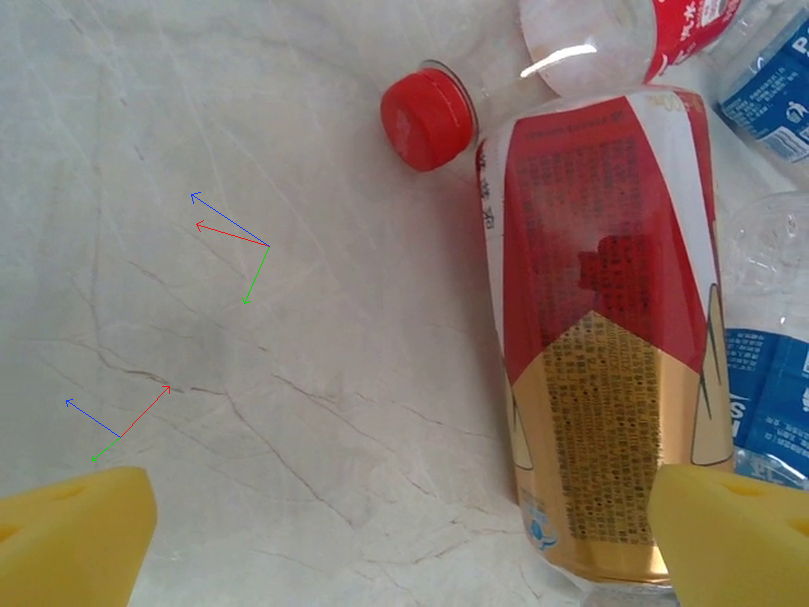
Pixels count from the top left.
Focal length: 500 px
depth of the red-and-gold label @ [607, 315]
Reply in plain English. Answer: About 13.6 centimeters from the camera.
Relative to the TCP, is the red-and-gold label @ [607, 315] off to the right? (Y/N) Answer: Y
